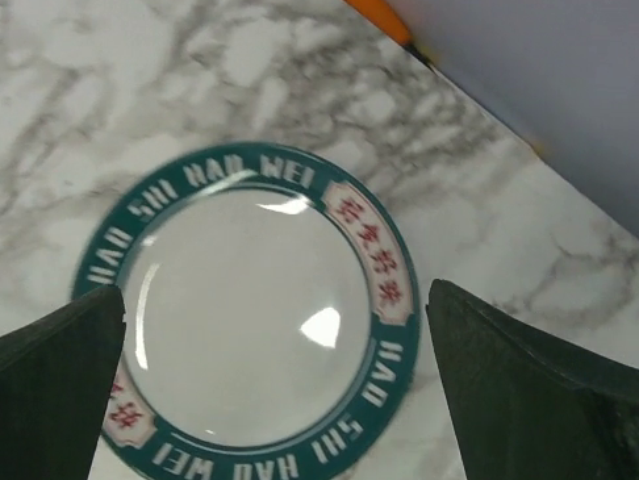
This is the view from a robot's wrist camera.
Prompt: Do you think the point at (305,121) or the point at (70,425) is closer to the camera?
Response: The point at (70,425).

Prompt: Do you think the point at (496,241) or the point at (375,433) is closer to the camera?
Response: The point at (375,433).

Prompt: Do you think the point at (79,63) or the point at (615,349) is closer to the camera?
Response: The point at (615,349).

